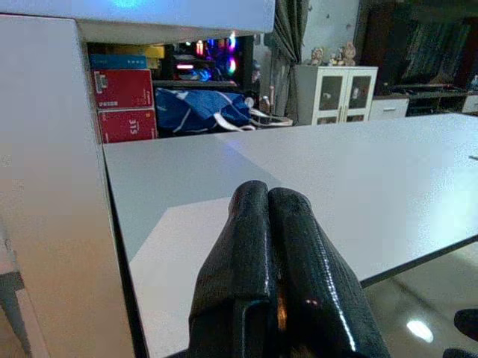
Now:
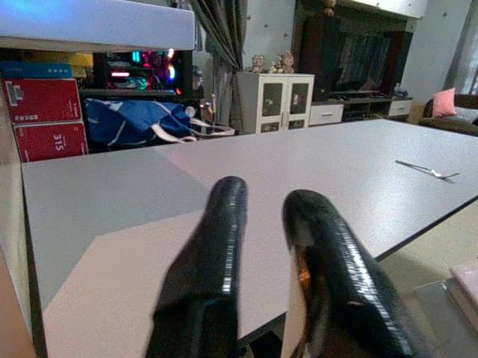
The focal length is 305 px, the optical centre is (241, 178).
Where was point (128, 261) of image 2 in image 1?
[195, 230]
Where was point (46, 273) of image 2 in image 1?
[128, 233]
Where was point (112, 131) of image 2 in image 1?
[178, 118]
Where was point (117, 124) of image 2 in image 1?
[183, 112]
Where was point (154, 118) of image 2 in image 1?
[216, 107]
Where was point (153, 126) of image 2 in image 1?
[215, 115]
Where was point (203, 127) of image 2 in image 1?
[261, 118]
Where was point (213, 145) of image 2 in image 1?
[271, 134]
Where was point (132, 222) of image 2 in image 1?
[197, 198]
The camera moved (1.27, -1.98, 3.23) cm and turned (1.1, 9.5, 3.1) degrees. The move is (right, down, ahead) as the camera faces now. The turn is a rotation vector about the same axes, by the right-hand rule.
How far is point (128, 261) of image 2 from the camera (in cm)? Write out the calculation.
Same point in image 1: (195, 230)
Lens distortion: small
With the camera's turn undone = (195, 230) rotated by (-1.1, -9.5, -3.1) degrees = (144, 242)
Disparity in y = 242 − 261 = -19 px
Pixels from centre = 242 − 178 = 64 px
Depth = (focal length × move down − pixels from centre × move ahead) ÷ disparity = (305 × (-1.98) − 64 × 3.23) ÷ (-19) = (-603.9 − 206.72) ÷ (-19) = -810.62 ÷ (-19) = 42.7 cm
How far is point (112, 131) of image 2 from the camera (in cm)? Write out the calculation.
Same point in image 1: (178, 118)
Lens distortion: small
With the camera's turn undone = (178, 118) rotated by (-1.1, -9.5, -3.1) degrees = (120, 126)
Disparity in x = 120 − 112 = 8 px, too small to triangulate
Estimated depth ≈ 95.8 cm
